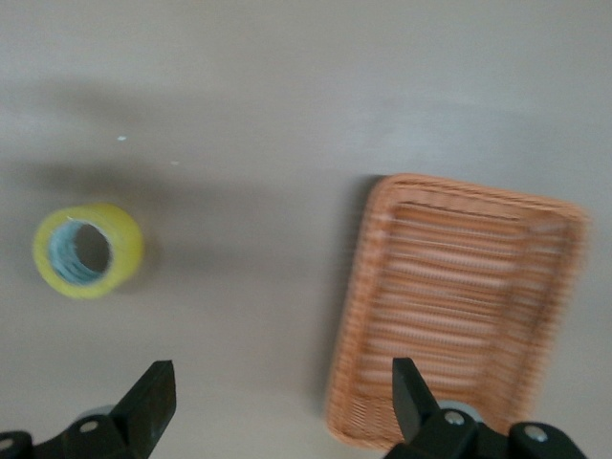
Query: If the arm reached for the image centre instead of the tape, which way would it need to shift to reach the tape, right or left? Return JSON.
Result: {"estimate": "left"}
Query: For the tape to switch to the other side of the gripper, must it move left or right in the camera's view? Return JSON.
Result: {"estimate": "right"}
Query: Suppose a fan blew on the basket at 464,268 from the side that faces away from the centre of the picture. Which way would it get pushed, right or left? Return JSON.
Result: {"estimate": "left"}
